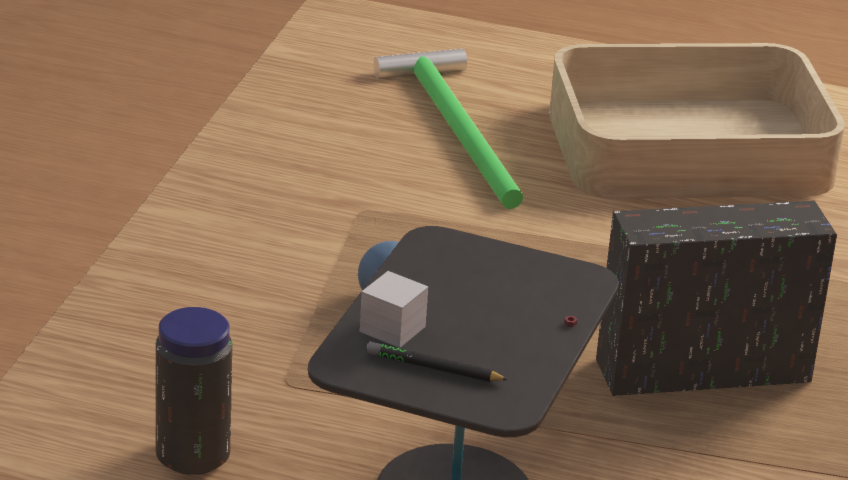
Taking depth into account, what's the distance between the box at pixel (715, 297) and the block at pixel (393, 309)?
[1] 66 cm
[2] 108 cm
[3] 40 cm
[3]
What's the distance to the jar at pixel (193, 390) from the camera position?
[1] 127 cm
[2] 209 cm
[2]
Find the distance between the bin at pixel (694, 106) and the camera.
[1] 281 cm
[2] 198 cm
[1]
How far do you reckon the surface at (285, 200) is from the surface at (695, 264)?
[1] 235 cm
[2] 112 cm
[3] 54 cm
[3]
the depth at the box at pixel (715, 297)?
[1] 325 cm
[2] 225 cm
[2]
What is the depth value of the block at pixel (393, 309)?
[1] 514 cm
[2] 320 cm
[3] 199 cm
[3]
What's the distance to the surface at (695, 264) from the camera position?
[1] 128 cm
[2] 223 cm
[2]
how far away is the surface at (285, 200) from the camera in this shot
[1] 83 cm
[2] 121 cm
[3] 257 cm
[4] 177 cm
[3]
